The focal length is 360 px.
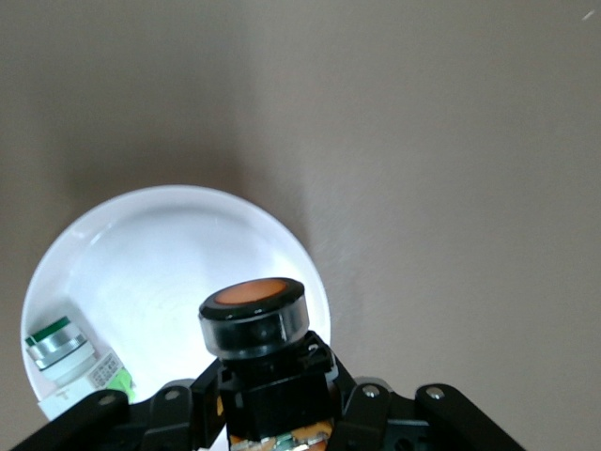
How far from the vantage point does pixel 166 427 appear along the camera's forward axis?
0.306 ft

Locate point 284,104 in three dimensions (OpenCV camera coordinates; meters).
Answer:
(-0.012, -0.078, 0.232)

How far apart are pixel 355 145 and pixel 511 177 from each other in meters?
0.115

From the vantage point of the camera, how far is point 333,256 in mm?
246

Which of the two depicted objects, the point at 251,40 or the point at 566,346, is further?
the point at 566,346

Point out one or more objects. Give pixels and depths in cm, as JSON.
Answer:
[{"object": "plate", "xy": [169, 254], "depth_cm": 22.4}, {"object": "orange switch", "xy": [254, 318], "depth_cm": 11.2}]

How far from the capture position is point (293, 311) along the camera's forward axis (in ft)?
0.392

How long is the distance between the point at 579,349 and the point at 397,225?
0.177 metres

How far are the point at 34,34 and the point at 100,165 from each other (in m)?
0.083

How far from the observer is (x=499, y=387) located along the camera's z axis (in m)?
0.272

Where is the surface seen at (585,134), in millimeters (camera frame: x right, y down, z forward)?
(203, -66, 258)

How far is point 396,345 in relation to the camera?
0.258 m

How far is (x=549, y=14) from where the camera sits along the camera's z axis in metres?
0.246

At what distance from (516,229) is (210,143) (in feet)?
0.724

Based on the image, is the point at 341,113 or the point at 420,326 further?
the point at 420,326

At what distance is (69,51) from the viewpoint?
0.215m

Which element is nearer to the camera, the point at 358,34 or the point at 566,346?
the point at 358,34

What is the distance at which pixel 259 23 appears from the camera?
0.225 metres
